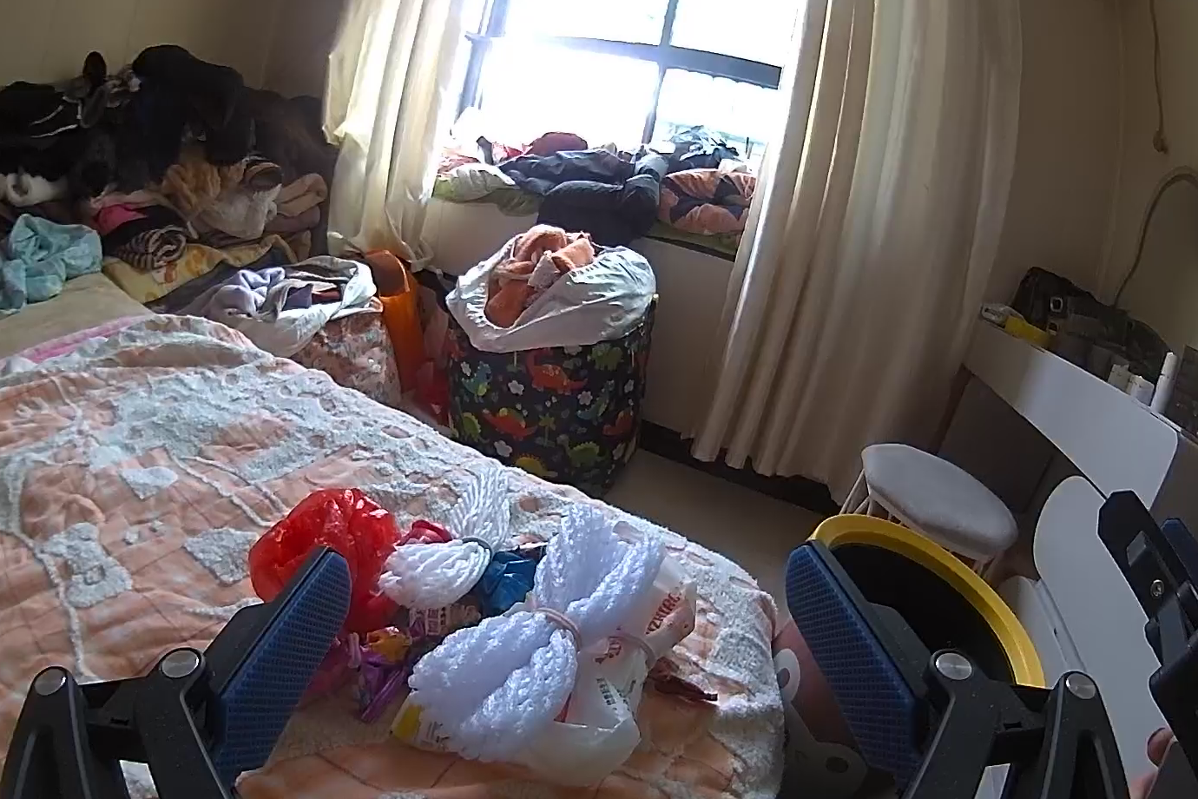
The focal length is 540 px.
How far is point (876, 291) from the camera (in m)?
1.170
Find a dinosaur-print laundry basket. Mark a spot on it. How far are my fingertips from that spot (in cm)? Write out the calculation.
Where the fingertips would meet: pixel (560, 549), depth: about 13.1 cm
Dinosaur-print laundry basket: pixel (554, 410), depth: about 123.7 cm
Ahead = object depth - fingertip depth = 123.7 - 13.1 = 110.6 cm
Right of the fingertips: about -1.5 cm
Down from the fingertips: about -3.3 cm
Distance = sqrt(ahead^2 + right^2 + down^2) = sqrt(110.6^2 + (-1.5)^2 + (-3.3)^2) = 110.7 cm
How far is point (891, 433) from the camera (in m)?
1.215
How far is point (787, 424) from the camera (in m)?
1.337
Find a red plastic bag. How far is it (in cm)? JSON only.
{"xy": [346, 520], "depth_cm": 20.7}
